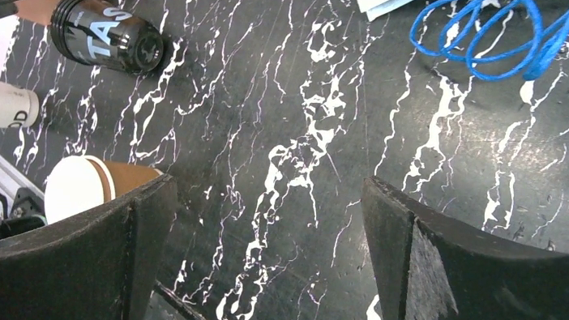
### Tell me how wide the black cup is.
(A) 171 millimetres (B) 70 millimetres (C) 110 millimetres
(B) 70 millimetres

### What's the range from the camera to the black cup?
(A) 977 millimetres (B) 395 millimetres (C) 251 millimetres (D) 621 millimetres
(B) 395 millimetres

